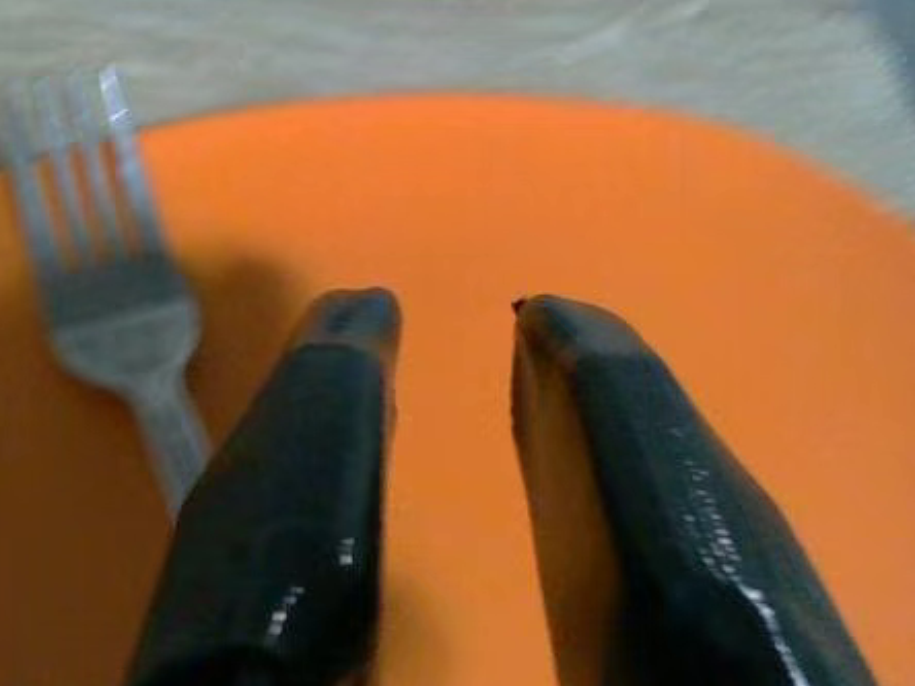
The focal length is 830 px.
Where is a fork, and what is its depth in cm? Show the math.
Pixel: (120, 312)
Edges: (45, 314), (181, 275)
Apparent span = √((181 - 45)² + (314 - 275)²) = 141 px
Actual span ≈ 2.5 cm
Distance from the camera = focal length · actual span / apparent span = 830 · 2.5 / 141 = 14.7 cm
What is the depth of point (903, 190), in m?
0.206
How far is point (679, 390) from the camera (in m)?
0.073
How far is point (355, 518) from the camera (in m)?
0.061
